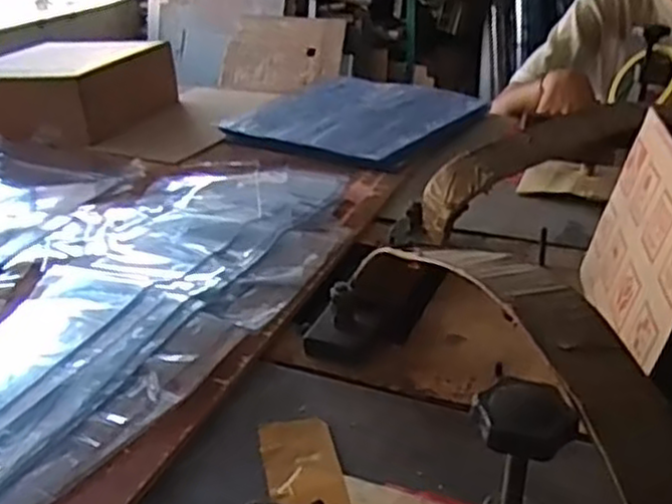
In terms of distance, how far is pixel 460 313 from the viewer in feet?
2.19

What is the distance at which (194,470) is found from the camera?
48.5 cm

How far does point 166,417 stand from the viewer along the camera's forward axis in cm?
53.0

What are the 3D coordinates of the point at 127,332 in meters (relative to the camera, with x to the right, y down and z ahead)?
(-0.170, 0.066, 0.599)

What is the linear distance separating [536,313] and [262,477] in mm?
208

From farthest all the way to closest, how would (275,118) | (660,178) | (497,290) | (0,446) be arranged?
(275,118) > (660,178) > (0,446) > (497,290)

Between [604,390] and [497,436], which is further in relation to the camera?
[604,390]

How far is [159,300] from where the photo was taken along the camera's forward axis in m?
0.63

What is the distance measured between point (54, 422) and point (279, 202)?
386 millimetres

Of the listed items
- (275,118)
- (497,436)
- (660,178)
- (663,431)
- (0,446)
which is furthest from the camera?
(275,118)

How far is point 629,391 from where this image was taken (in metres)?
0.36

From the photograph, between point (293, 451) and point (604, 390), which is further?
point (293, 451)

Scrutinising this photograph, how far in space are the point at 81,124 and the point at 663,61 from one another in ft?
2.52

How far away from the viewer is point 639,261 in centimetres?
55.9

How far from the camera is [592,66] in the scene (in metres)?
1.27

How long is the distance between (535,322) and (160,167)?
0.71 meters

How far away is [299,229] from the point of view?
0.78 m

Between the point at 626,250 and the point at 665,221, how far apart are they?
6.8 cm

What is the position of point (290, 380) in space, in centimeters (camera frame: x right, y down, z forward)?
(-3.5, 10.0, 57.8)

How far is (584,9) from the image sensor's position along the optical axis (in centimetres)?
126.0

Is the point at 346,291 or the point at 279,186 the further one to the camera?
the point at 279,186

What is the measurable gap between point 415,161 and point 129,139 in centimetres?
43.6

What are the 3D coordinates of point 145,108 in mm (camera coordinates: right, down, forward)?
(-297, -223, 1146)
